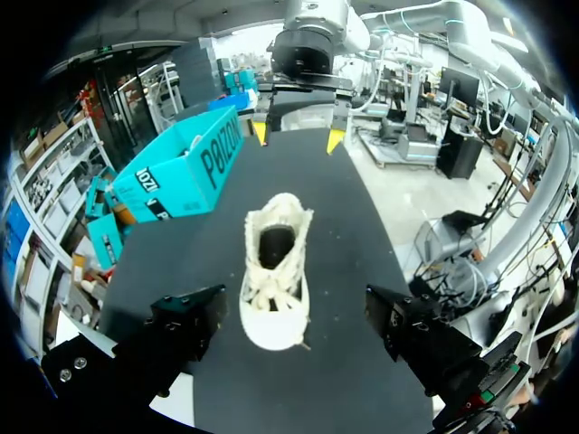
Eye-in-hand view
**Is the shoebox at x=182, y=173 at less than 17 cm from the camera? (Y/N)**
N

**Give the 3D distance separating the sneaker at x=273, y=272 and the shoebox at x=182, y=173.**
approx. 28.7 cm

**How far do you reckon point x=400, y=230 is from point x=238, y=240?**
approx. 119.7 cm

